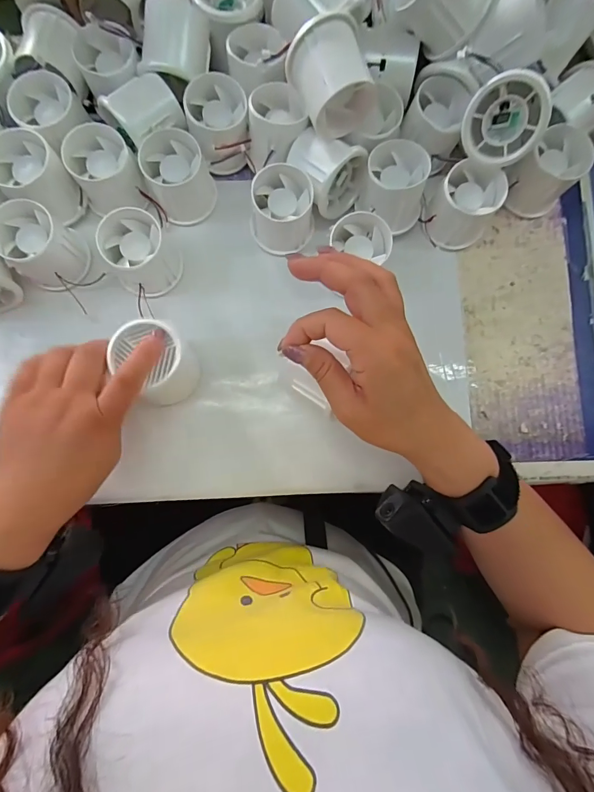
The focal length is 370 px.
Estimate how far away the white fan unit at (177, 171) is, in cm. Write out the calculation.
Edge pixels: (156, 131), (197, 224)
Actual span ≈ 8.9 cm
Apparent span = sqrt((197 - 156)^2 + (224 - 131)^2) = 102 px
Distance from the camera = focal length * actual span / apparent span = 370 * 8.9 / 102 = 32.3 cm
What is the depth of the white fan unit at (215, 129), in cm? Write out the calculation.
Edge pixels: (209, 72), (228, 175)
Actual span ≈ 9.2 cm
Apparent span = sqrt((228 - 209)^2 + (175 - 72)^2) = 105 px
Distance from the camera = focal length * actual span / apparent span = 370 * 9.2 / 105 = 32.4 cm
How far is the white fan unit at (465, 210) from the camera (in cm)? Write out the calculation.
Edge pixels: (490, 167), (435, 246)
Actual span ≈ 8.5 cm
Apparent span = sqrt((490 - 435)^2 + (246 - 167)^2) = 96 px
Distance from the camera = focal length * actual span / apparent span = 370 * 8.5 / 96 = 32.8 cm
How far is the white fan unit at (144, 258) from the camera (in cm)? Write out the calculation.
Edge pixels: (107, 214), (170, 291)
Actual span ≈ 8.5 cm
Apparent span = sqrt((170 - 107)^2 + (291 - 214)^2) = 99 px
Distance from the camera = focal length * actual span / apparent span = 370 * 8.5 / 99 = 31.8 cm
